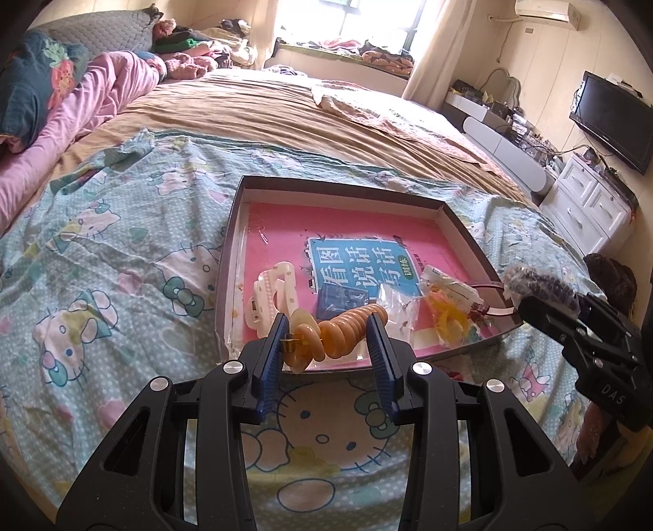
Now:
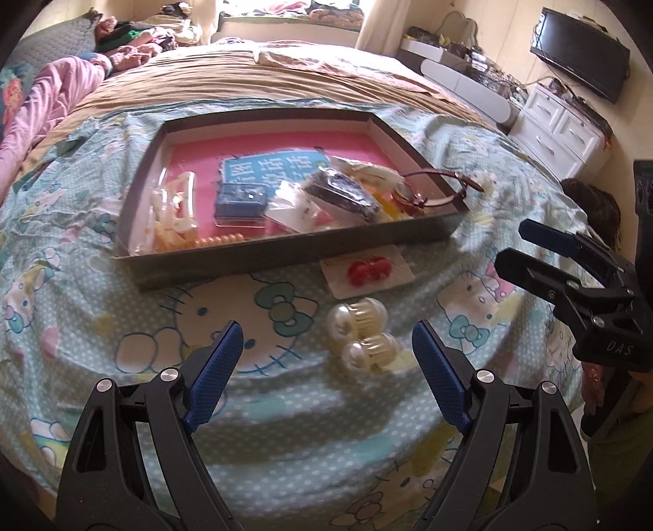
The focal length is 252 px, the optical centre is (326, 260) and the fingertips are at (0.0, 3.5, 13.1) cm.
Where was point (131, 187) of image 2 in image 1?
[221, 259]
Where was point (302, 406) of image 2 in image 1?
[393, 494]
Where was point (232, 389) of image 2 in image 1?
[340, 485]
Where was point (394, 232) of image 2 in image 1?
[468, 348]
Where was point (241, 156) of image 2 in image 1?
[326, 237]
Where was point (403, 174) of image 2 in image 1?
[475, 286]
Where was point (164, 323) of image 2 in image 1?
[267, 424]
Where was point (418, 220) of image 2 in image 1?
[487, 339]
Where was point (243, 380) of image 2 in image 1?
[349, 478]
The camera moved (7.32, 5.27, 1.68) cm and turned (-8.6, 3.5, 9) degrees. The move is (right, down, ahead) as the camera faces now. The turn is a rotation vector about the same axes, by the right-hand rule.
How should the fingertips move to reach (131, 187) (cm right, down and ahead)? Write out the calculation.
In image 1: (221, 259)
Lens distortion: too large to triangulate
Depth by eye ≈ 16.0 cm
Right of the camera ≈ -16.5 cm
Down from the camera ≈ -6.2 cm
Offset = (right, down, depth) − fingertips = (-16.5, -6.2, 16.0) − (0.0, 3.5, 13.1) = (-16.5, -9.7, 2.9) cm
Is that point where the fingertips would close? no
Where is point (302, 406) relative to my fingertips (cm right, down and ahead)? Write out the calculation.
In image 1: (393, 494)
Lens distortion: too large to triangulate
Depth by eye ≈ 12.1 cm
Right of the camera ≈ -1.3 cm
Down from the camera ≈ 8.0 cm
Offset = (right, down, depth) − fingertips = (-1.3, 8.0, 12.1) − (0.0, 3.5, 13.1) = (-1.3, 4.5, -1.0) cm
Is that point where the fingertips would close? no
